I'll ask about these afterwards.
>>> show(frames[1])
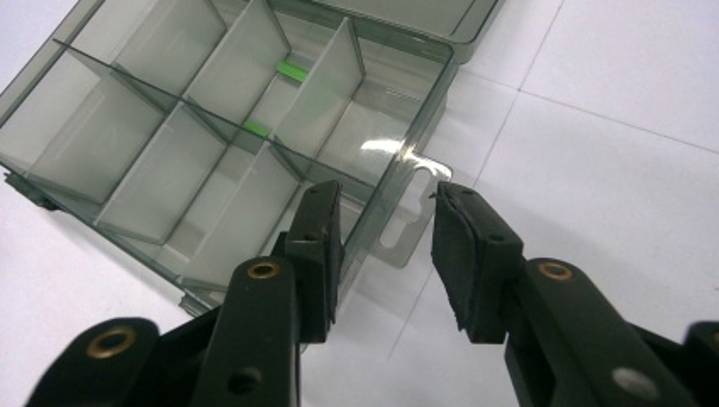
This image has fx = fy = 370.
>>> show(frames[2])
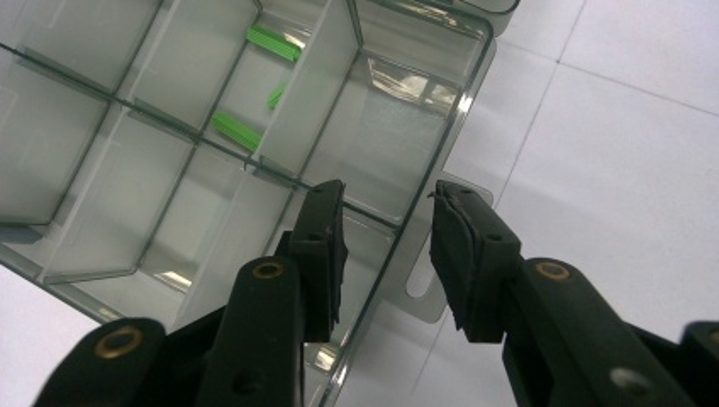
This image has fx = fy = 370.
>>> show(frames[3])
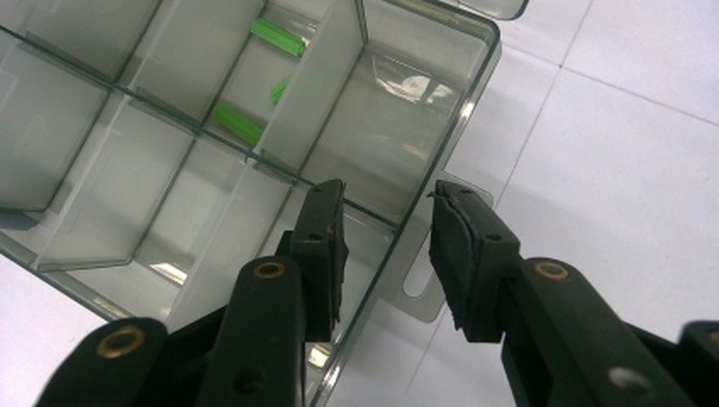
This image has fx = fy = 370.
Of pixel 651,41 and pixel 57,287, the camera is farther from pixel 651,41.
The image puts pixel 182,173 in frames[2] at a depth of 15.6 cm.
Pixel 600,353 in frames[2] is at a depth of 5.0 cm.
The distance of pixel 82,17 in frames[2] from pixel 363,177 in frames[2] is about 12.4 cm.
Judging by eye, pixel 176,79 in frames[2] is 13.2 cm from the camera.
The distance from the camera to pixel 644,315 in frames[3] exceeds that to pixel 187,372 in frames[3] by 7.2 cm.
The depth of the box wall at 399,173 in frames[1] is 13.6 cm.
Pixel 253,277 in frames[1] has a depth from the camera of 7.0 cm.
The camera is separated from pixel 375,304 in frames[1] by 15.9 cm.
